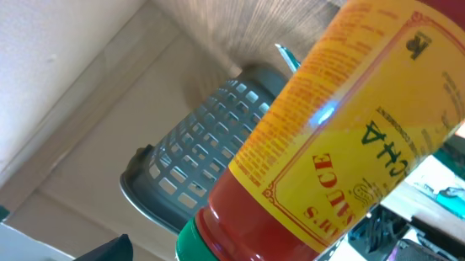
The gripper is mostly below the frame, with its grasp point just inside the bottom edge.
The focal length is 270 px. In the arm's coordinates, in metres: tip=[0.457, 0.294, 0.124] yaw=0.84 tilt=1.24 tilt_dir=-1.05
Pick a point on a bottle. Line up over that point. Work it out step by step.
Bottle: at (272, 231)
Where the gripper would land: (262, 251)
Error right in the picture: about -0.003 m
Error up in the picture: about 0.005 m
Picture right, in the arm's axes = (cos(yaw), sin(yaw)) = (cos(0.84), sin(0.84)) = (0.667, 0.745)
Picture up, in the arm's axes = (-sin(yaw), cos(yaw)) = (-0.745, 0.667)
Move = error right * picture right + error up * picture up = -0.003 * (0.667, 0.745) + 0.005 * (-0.745, 0.667) = (-0.006, 0.001) m
Goal = tip + move = (0.457, 0.294) + (-0.006, 0.001) = (0.451, 0.295) m
Length of the move = sqrt((-0.006)^2 + 0.001^2) = 0.006 m
Lined up to begin with (within 0.02 m)? 0.006 < 0.02, so yes
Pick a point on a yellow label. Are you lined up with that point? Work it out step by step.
Yellow label: at (388, 84)
Where the gripper would land: (262, 251)
Error right in the picture: about -0.008 m, after correcting for the viewing angle (in raw pixels, the point is right of the landing spot)
Error up in the picture: about 0.014 m
Picture right, in the arm's axes = (cos(yaw), sin(yaw)) = (cos(0.84), sin(0.84)) = (0.667, 0.745)
Picture up, in the arm's axes = (-sin(yaw), cos(yaw)) = (-0.745, 0.667)
Move = error right * picture right + error up * picture up = -0.008 * (0.667, 0.745) + 0.014 * (-0.745, 0.667) = (-0.016, 0.003) m
Goal = tip + move = (0.457, 0.294) + (-0.016, 0.003) = (0.441, 0.297) m
Length of the move = sqrt((-0.016)^2 + 0.003^2) = 0.016 m
Lined up (within 0.02 m)? 0.016 < 0.02, so yes
